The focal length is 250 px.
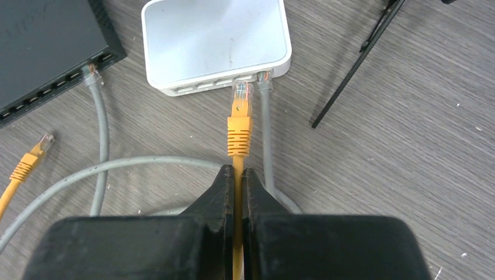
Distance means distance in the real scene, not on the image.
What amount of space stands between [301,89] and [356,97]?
0.041 meters

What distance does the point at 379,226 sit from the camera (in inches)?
1.33

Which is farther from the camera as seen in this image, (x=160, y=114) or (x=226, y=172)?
(x=160, y=114)

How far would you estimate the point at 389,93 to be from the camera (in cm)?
18.6

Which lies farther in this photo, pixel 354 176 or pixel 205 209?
pixel 354 176

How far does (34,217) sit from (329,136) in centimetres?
26.4

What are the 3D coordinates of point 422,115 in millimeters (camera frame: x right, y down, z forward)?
(130, -21, 183)

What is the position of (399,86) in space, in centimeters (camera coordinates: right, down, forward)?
(11.5, -4.2, 18.5)

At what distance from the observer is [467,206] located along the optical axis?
0.180 m

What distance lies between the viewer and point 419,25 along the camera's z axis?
18.3cm

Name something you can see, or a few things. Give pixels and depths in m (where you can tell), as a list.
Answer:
- grey cable (265,134)
- white switch (216,40): 0.175 m
- plug (240,107): 0.142 m

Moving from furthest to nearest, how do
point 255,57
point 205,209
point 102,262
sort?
point 255,57 → point 205,209 → point 102,262

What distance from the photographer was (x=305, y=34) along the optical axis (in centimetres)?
19.3

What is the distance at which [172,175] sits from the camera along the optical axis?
0.207 meters

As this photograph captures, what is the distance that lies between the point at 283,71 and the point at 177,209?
0.137 m

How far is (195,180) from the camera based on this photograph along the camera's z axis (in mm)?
205

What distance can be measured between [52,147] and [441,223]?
12.66 inches

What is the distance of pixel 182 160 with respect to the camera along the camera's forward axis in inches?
7.69
